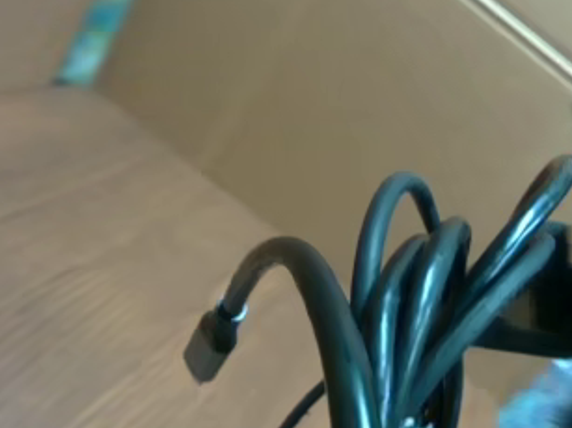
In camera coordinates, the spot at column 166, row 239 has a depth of 770mm.
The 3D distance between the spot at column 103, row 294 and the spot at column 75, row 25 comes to 413mm.
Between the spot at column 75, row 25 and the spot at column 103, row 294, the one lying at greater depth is the spot at column 75, row 25.
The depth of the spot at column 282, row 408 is 637mm.
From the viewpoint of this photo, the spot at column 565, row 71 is 731mm away.
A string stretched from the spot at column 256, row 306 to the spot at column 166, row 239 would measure 136mm.
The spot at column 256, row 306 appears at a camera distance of 756mm.
